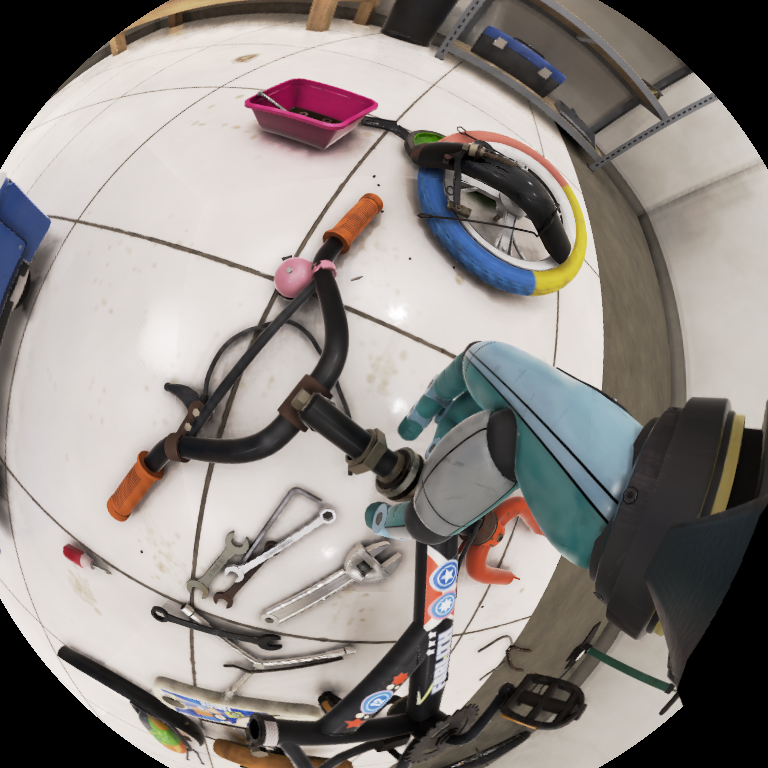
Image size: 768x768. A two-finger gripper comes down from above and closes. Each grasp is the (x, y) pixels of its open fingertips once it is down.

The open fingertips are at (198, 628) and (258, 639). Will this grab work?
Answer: No

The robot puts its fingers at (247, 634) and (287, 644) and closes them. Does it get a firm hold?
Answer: No

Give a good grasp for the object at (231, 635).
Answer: [[236, 623], [237, 655]]

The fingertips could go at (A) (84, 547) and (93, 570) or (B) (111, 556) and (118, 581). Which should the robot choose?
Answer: A

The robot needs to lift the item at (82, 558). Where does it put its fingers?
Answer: [[78, 536], [89, 573]]

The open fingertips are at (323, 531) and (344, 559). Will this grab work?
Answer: No

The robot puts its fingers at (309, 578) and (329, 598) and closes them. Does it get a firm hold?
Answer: Yes

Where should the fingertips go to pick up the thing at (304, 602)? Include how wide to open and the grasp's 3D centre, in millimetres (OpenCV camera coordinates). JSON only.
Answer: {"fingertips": [[312, 574], [333, 599]], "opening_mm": 46, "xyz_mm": [-68, 226, 229]}

